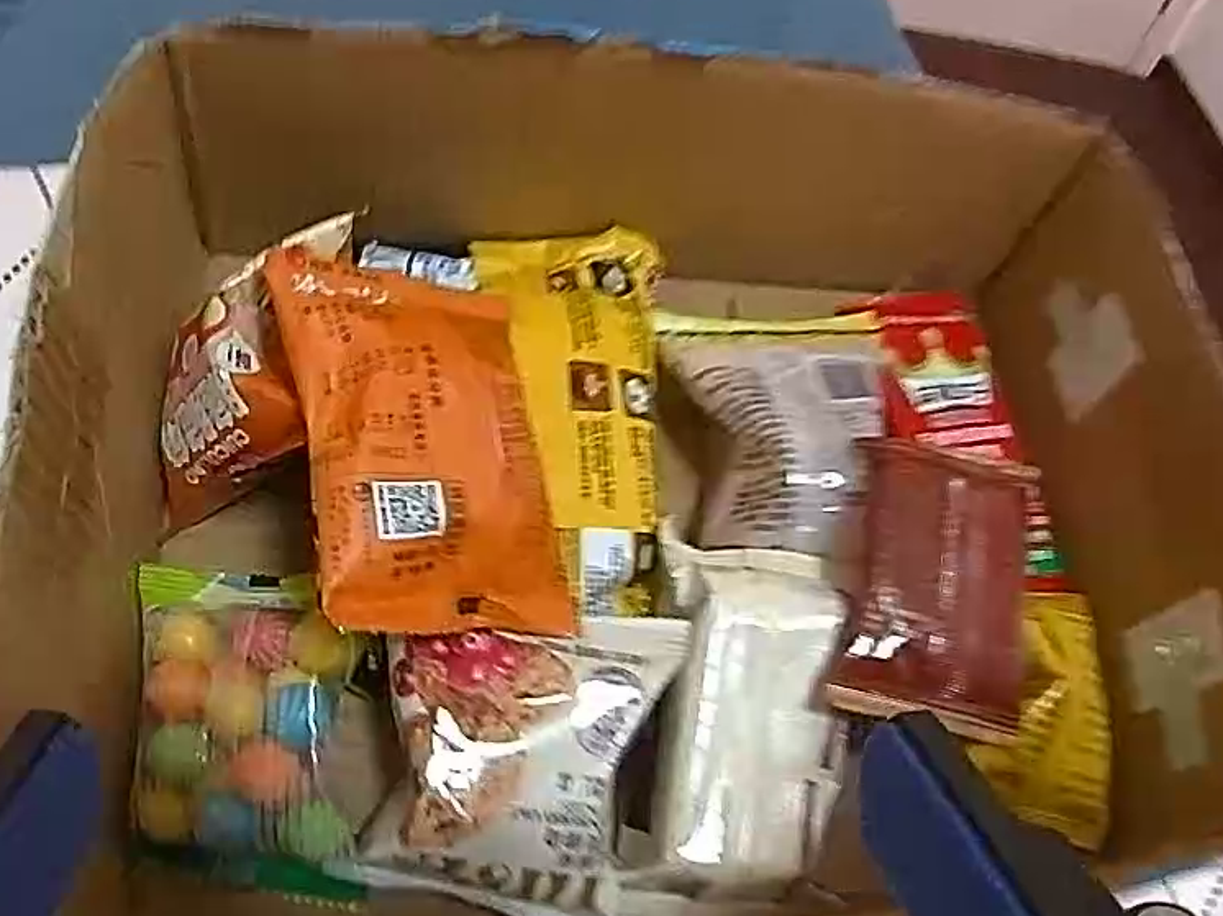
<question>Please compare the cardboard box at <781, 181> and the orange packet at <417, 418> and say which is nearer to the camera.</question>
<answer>It looks like the orange packet is nearer.</answer>
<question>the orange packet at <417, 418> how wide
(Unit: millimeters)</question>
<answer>Around 52 millimeters across.</answer>
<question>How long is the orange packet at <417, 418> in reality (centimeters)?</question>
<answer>I'd put the orange packet at <417, 418> at 8.7 centimeters.</answer>
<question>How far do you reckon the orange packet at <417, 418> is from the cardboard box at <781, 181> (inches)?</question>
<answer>Somewhere around 5.7 inches.</answer>
